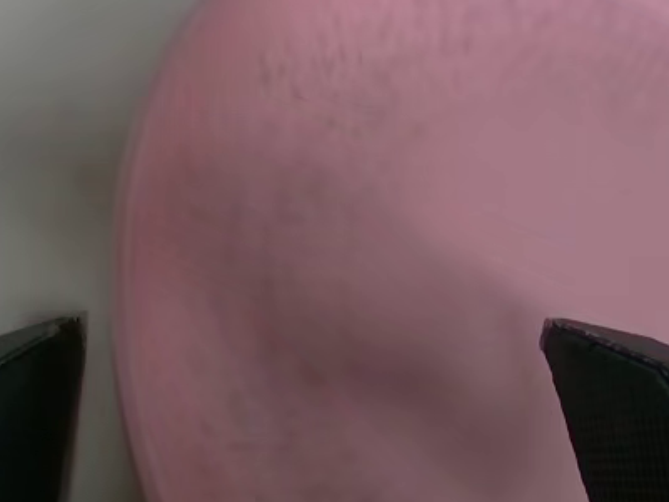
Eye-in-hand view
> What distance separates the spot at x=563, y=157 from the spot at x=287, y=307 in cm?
7.7 centimetres
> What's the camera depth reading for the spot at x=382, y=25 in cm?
13.8 centimetres
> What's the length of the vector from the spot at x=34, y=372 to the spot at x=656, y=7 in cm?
16.6 centimetres
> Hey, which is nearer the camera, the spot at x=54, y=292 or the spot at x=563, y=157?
the spot at x=54, y=292
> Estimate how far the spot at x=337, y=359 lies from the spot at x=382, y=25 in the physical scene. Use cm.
7.1 centimetres
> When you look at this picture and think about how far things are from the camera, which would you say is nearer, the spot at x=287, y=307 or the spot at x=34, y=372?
the spot at x=34, y=372
